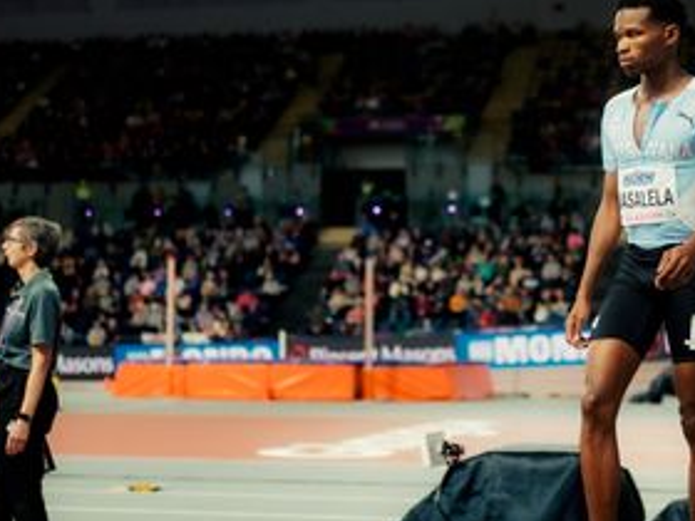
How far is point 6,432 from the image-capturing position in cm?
606

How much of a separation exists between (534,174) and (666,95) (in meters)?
27.3

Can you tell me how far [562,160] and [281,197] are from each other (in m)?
7.04

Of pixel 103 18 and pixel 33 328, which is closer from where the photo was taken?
pixel 33 328

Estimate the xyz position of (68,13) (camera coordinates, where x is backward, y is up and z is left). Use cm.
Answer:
(-4266, 747, 844)

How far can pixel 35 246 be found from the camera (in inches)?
243

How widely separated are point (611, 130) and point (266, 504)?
15.3ft

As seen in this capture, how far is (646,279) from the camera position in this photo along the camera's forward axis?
5209 millimetres

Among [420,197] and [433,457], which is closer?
[433,457]

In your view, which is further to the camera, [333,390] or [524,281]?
[524,281]

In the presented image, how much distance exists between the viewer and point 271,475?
11.3 meters

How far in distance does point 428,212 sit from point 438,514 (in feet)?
87.8

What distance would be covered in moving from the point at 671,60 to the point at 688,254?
81 cm

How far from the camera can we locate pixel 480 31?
38.5 metres

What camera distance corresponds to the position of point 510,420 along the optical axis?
17.1m

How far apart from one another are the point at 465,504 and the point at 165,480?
5.15 m

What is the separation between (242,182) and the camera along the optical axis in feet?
115

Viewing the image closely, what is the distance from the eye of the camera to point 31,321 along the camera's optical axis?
20.0 ft

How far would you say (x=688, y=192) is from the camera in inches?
205

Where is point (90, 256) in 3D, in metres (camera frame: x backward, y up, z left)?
(-32.06, 0.09, 5.82)

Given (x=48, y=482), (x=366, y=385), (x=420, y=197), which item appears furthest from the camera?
(x=420, y=197)

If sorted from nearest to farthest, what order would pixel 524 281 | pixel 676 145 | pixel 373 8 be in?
1. pixel 676 145
2. pixel 524 281
3. pixel 373 8

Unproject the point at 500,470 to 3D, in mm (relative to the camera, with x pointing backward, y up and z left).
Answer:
(-6461, -956, -696)
